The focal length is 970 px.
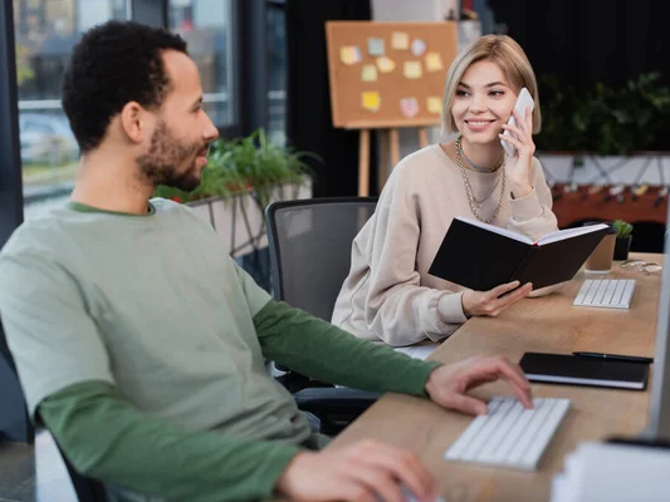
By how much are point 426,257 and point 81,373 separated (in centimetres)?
123

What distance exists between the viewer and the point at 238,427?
4.73 ft

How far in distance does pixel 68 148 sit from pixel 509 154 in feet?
9.14

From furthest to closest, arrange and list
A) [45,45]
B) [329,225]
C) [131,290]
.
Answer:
[45,45]
[329,225]
[131,290]

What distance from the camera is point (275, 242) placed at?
2367 mm

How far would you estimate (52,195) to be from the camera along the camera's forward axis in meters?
4.68

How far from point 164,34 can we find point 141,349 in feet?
1.56

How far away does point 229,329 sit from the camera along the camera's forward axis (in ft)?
4.92

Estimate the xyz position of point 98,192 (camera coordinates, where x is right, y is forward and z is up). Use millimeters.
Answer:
(-347, 1422, 86)

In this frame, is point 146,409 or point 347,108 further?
point 347,108

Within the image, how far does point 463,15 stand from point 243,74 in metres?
1.86

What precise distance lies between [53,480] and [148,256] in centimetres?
185

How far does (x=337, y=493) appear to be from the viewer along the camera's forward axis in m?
1.04

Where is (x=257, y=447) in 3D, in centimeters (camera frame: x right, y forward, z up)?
(-9, 112, -23)

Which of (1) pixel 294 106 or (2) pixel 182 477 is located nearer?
(2) pixel 182 477

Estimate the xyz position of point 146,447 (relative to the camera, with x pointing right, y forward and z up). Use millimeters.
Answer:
(-224, 1150, -233)

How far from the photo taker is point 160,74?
142 centimetres

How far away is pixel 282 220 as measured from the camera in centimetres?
240

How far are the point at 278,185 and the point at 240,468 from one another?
3.40 m

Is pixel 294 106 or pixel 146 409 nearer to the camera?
pixel 146 409

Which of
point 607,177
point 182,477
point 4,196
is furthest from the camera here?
point 607,177

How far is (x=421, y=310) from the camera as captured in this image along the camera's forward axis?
2.11m

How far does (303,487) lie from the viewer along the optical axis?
1.05 m
